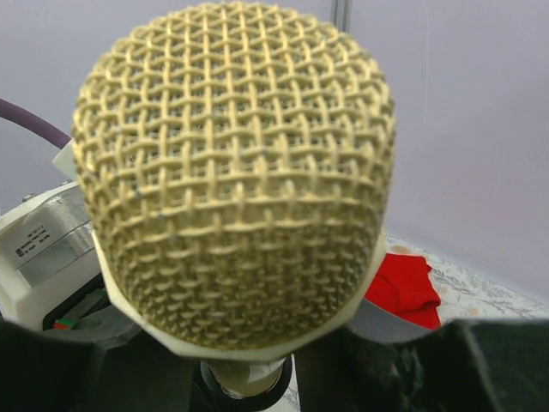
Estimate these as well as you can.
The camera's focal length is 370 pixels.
How far does the camera sit from point column 532, row 306? I need it in inches. Answer in a sentence.
Point column 532, row 306 sits about 23.2 inches away.
Let me check the distance from point column 311, row 330 to point column 93, row 300. I need it in inches. Answer in a sentence.
The distance is about 5.1 inches.
Which is closer: point column 21, row 320, point column 311, row 330? Tell me briefly.
Looks like point column 311, row 330.
